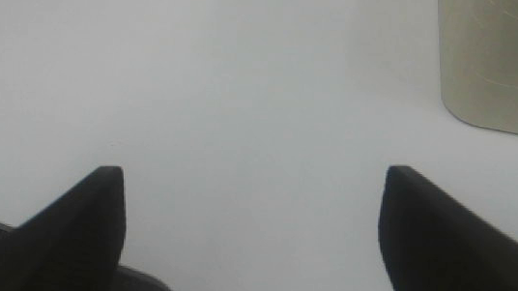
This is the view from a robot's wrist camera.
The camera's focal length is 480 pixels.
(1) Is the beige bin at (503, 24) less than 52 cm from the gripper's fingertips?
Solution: Yes.
